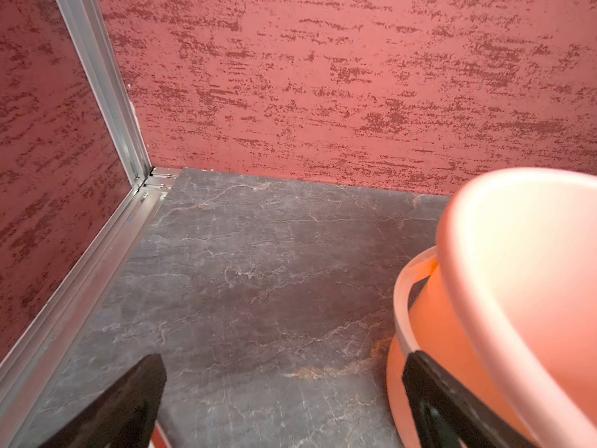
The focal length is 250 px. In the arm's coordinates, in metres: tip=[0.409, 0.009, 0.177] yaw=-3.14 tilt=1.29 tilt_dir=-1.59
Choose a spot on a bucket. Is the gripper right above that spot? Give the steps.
Bucket: at (527, 313)
Spot straight below the gripper: (269, 443)
Error right in the picture: about 0.210 m
Error up in the picture: about 0.070 m
Picture right, in the arm's axes = (cos(yaw), sin(yaw)) = (cos(-3.14), sin(-3.14)) = (-1.000, -0.002)
Picture up, in the arm's axes = (-sin(yaw), cos(yaw)) = (0.002, -1.000)
Move = error right * picture right + error up * picture up = 0.210 * (-1.000, -0.002) + 0.070 * (0.002, -1.000) = (-0.210, -0.070) m
New position = tip + move = (0.409, 0.009) + (-0.210, -0.070) = (0.199, -0.061) m
Length of the move = sqrt((-0.210)^2 + (-0.070)^2) = 0.221 m
Lined up (within 0.02 m)? 0.221 >= 0.02, so no
